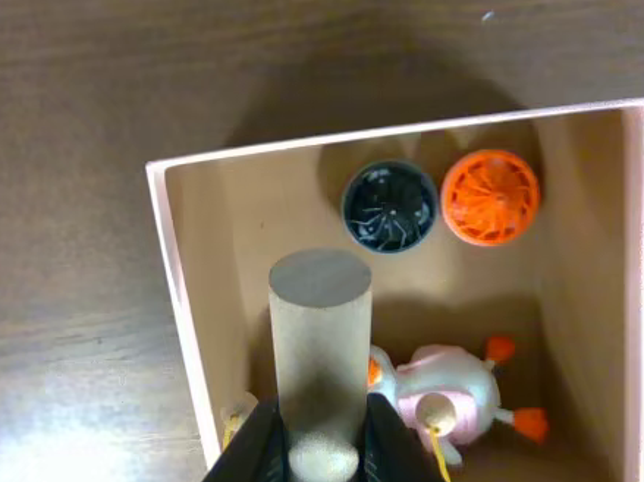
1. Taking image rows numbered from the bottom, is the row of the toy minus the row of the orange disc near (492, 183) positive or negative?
negative
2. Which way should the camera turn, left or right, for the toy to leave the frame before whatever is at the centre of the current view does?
left
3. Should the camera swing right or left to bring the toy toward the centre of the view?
right
